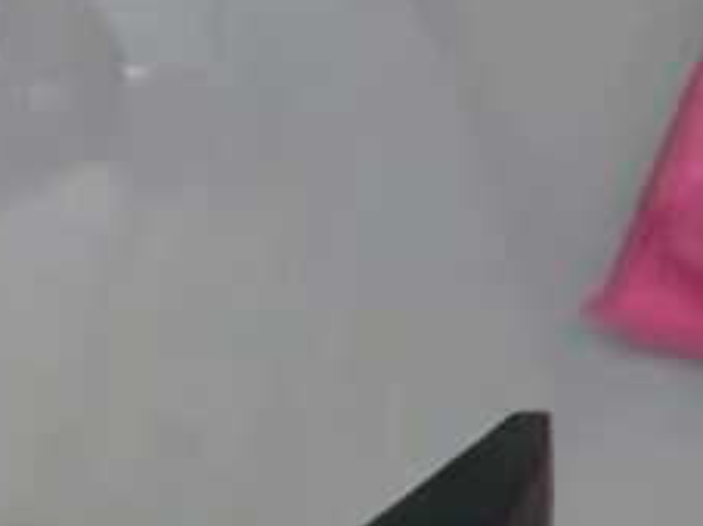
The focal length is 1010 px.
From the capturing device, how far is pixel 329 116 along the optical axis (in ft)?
0.858

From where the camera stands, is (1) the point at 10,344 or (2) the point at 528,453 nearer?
(2) the point at 528,453

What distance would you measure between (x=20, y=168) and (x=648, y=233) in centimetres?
17.2

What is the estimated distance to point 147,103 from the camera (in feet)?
0.943

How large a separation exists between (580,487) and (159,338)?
107mm

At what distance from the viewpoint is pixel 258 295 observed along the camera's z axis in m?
0.243

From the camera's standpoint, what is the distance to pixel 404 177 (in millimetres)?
244

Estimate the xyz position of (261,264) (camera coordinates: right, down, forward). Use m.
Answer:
(-0.019, 0.000, 0.247)

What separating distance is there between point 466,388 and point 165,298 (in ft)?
0.264

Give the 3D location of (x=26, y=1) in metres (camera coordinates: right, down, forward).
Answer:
(-0.091, -0.076, 0.325)

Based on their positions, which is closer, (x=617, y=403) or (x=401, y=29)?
(x=617, y=403)

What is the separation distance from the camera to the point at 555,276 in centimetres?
21.4

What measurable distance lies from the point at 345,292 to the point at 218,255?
3.6cm

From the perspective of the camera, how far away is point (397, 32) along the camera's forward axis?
267 mm

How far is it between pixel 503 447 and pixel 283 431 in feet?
0.439

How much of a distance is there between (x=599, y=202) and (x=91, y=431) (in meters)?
0.124

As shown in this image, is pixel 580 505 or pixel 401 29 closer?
pixel 580 505

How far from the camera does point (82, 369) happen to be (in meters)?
0.253

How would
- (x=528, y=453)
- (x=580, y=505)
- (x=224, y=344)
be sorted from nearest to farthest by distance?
(x=528, y=453) < (x=580, y=505) < (x=224, y=344)

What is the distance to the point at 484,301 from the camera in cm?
21.9

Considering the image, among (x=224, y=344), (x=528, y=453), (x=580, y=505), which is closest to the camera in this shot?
(x=528, y=453)

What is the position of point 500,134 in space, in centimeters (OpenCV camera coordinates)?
(3.6, -3.1, 23.9)

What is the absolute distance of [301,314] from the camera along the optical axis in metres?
0.236
